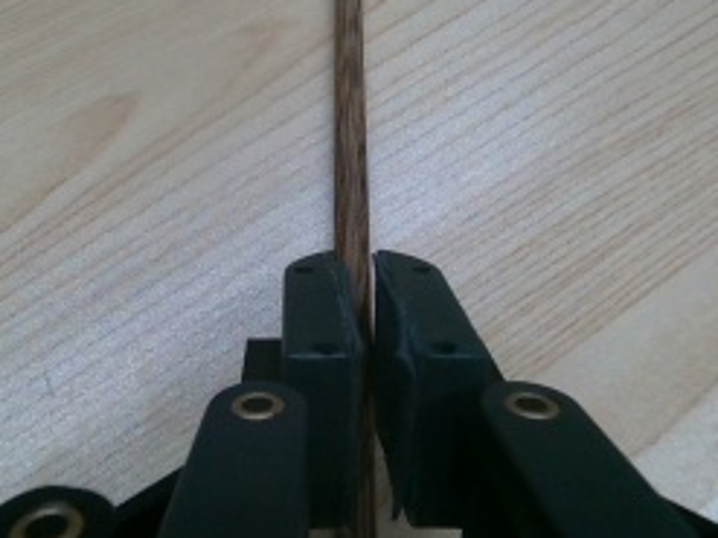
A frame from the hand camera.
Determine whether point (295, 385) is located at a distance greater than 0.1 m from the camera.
No
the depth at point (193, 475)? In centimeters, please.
6.1
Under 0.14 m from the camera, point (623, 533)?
Yes
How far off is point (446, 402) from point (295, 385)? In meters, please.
0.020
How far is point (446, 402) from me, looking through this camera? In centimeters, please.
8.3
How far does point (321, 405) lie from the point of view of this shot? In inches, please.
3.2
